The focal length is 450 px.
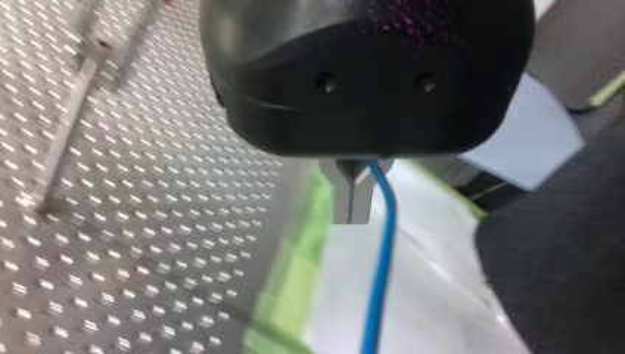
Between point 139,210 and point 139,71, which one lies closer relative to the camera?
point 139,210

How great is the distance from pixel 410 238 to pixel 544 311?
0.20 metres

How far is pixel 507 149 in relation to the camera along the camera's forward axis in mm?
796

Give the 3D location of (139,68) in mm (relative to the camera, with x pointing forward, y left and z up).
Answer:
(428, 170, 117)

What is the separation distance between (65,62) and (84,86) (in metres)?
0.18

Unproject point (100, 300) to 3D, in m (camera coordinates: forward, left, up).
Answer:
(0.260, 0.125, -0.063)

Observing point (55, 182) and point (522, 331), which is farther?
point (522, 331)

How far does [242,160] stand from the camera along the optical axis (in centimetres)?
43.5

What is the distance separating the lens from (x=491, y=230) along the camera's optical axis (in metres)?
0.70

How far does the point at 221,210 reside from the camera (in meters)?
0.37

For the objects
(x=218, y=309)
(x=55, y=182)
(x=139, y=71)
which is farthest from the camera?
(x=139, y=71)

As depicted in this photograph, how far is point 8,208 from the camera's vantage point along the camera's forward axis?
263 mm

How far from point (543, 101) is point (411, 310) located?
777mm

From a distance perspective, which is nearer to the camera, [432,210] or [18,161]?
[18,161]

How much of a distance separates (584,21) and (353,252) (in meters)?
0.99

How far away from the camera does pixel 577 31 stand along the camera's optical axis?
1.09 metres

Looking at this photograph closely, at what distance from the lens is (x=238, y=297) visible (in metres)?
0.32

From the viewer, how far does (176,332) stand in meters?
0.28

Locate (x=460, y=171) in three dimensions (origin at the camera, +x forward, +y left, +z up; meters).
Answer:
(1.240, -0.396, 0.053)

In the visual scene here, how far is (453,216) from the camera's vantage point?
0.69 meters

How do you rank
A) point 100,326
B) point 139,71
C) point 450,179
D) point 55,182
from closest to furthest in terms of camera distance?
point 100,326 < point 55,182 < point 139,71 < point 450,179

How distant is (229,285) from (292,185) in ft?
0.52

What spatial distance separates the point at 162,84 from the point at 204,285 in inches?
8.67
